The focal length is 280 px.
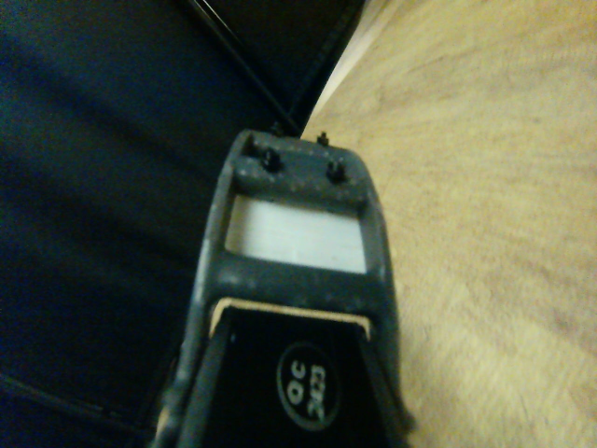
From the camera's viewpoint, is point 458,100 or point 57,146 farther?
point 57,146

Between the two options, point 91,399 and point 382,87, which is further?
point 91,399

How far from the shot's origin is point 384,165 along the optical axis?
29.2cm

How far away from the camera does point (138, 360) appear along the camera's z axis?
0.536m

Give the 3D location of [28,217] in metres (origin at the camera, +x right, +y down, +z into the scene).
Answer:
(-0.450, 0.027, 0.461)

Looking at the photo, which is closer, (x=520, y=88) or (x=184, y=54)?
(x=520, y=88)

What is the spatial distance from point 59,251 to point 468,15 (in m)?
0.730

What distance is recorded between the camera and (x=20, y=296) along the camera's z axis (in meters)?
0.458

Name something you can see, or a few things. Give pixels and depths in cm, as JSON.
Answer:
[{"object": "curtain", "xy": [112, 187], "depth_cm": 51.1}]

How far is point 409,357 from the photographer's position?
16.9 cm

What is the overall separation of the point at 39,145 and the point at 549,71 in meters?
0.695

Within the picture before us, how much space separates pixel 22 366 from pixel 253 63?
0.752m

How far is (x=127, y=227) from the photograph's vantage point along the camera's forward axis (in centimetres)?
52.4

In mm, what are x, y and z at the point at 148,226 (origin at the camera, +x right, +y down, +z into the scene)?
(-267, 49, 539)

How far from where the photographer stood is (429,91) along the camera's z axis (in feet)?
0.934

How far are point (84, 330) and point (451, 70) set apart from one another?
723 mm

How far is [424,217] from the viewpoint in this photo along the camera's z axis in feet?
0.699

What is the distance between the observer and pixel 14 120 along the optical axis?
1.463ft
